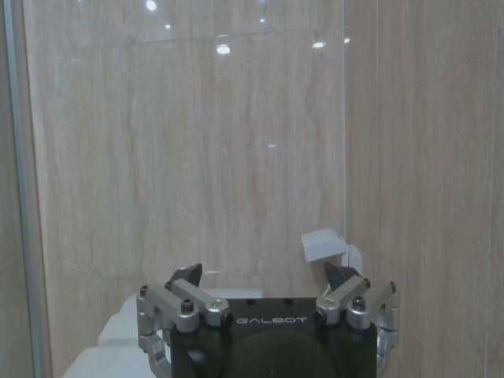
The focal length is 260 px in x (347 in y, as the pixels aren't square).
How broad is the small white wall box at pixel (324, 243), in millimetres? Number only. 108
